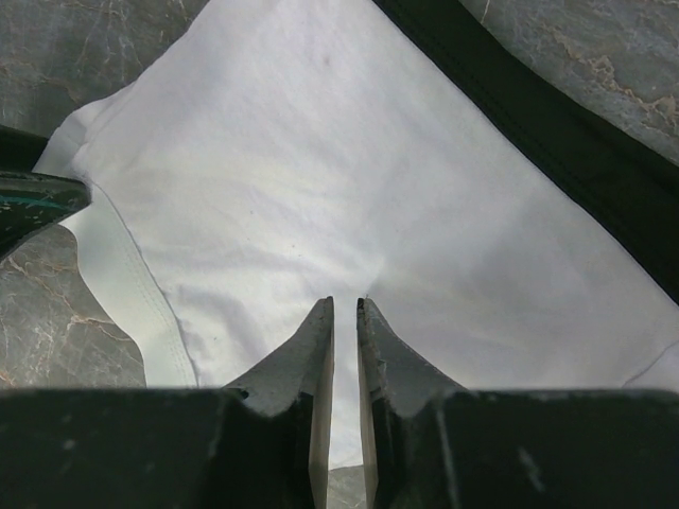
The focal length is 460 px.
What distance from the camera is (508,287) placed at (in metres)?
0.161

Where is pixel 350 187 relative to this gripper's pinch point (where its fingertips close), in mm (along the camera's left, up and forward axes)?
(-2, 42, 21)

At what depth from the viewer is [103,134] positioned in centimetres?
19.4

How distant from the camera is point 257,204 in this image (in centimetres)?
18.2

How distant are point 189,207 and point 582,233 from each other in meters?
0.150

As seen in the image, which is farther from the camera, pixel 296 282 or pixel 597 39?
pixel 296 282

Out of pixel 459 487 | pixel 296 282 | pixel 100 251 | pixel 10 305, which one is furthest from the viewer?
pixel 10 305

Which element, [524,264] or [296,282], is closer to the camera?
[524,264]

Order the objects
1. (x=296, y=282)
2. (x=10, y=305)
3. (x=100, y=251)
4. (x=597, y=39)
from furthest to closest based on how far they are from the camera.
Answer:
(x=10, y=305), (x=100, y=251), (x=296, y=282), (x=597, y=39)

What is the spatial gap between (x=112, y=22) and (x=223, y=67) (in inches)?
2.21

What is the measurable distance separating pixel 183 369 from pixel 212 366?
1.6 cm

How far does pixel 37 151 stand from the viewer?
197mm

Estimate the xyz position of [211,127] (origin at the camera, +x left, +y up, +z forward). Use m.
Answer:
(0.050, 0.050, 0.180)

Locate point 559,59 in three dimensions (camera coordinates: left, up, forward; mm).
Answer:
(-72, 64, 148)

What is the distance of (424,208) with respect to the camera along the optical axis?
16.4 cm

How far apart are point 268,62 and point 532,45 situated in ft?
0.304

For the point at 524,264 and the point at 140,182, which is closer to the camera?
the point at 524,264

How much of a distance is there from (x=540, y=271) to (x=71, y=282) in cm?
20.8

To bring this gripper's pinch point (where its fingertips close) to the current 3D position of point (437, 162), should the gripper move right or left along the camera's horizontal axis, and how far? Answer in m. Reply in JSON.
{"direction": "right", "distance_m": 0.033}

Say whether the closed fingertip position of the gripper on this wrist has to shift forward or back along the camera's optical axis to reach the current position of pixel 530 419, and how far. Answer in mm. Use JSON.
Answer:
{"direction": "back", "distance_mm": 117}

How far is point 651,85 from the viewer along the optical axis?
5.60 inches

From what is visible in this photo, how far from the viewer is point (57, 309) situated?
227mm

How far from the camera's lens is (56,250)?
22.0 centimetres

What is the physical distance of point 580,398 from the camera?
3.4cm

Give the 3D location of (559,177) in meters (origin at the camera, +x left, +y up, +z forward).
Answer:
(-0.073, 0.026, 0.150)

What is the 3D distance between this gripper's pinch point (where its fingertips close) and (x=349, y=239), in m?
0.034

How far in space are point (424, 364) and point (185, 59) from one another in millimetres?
154
